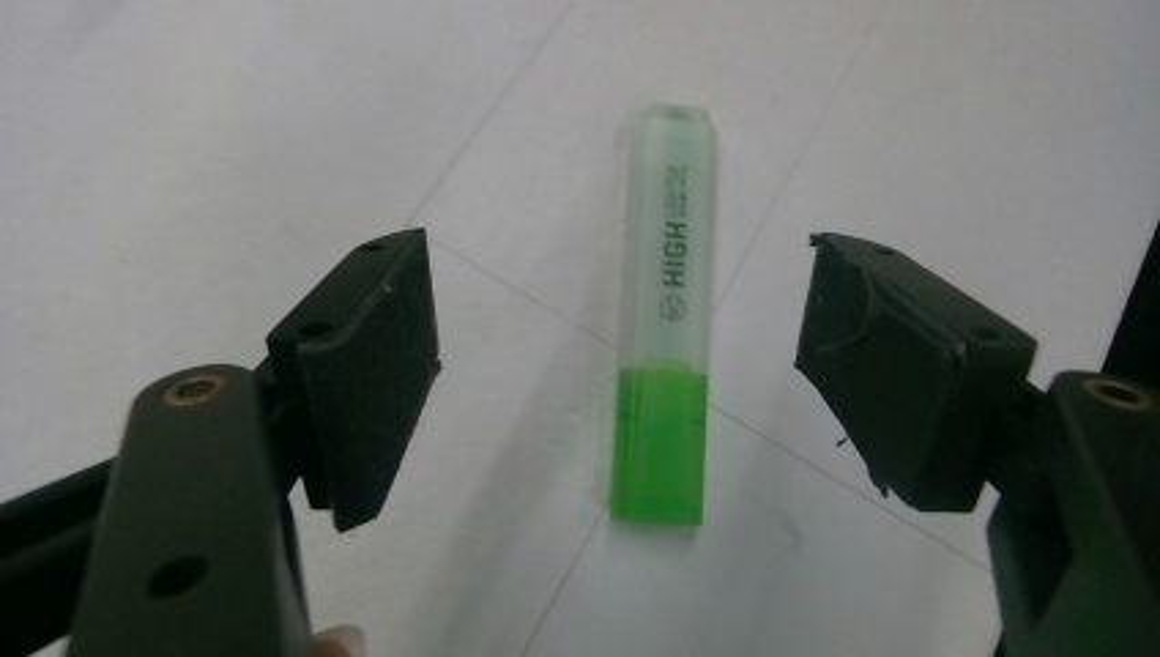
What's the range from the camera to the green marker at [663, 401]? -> 158 mm
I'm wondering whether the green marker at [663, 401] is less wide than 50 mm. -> yes
